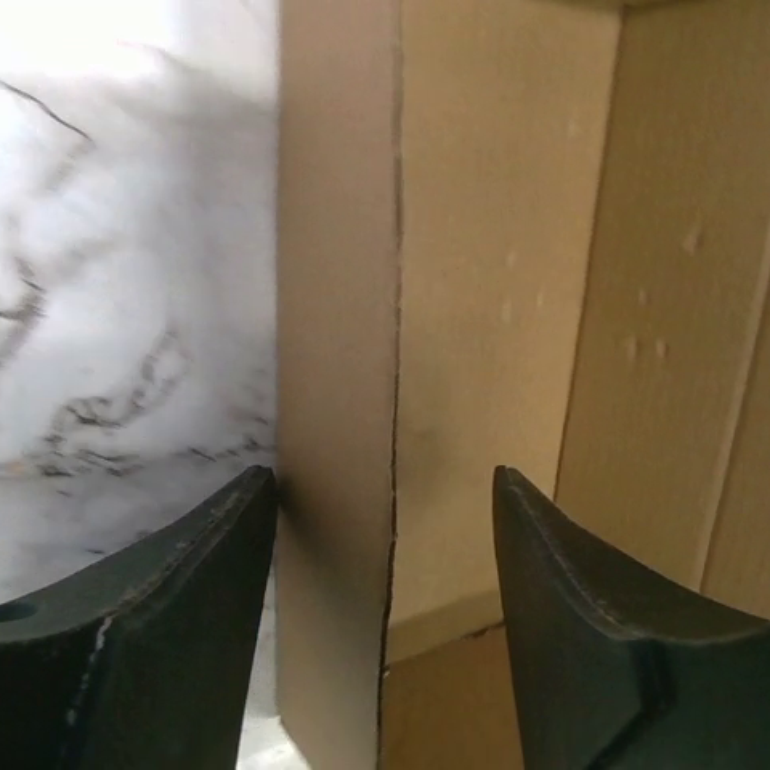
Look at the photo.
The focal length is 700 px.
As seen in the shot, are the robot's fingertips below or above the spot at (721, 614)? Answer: Above.
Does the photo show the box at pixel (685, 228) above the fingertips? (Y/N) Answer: Y.
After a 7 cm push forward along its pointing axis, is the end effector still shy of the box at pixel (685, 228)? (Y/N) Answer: N.
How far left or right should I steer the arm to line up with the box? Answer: Right: 6.9 cm.
